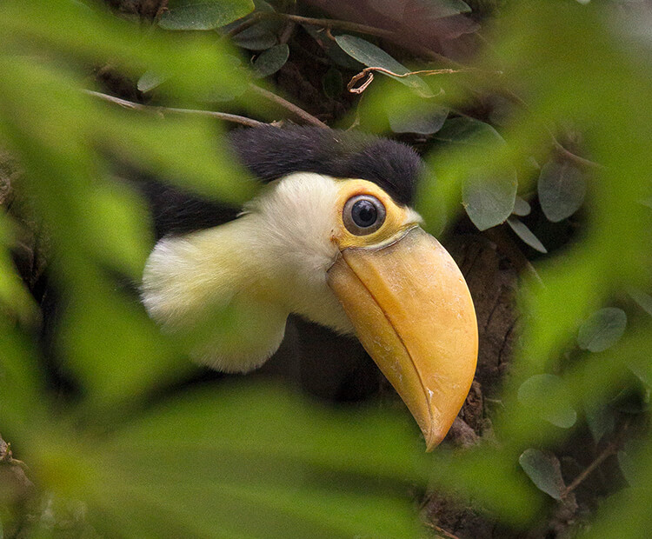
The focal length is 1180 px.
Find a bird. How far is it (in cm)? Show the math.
Location: (316, 266)
Endpoints: (139, 185), (475, 329)
Size in pixels = √((475 - 139)² + (329 - 185)²) = 366 px
Physical size ≈ 12.2 cm
Distance from the camera = focal length × physical size / size in pixels = 1180 × 12.2 / 366 = 39.3 cm
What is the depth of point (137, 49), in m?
0.224
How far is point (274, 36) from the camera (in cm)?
45.7
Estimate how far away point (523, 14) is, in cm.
21.9
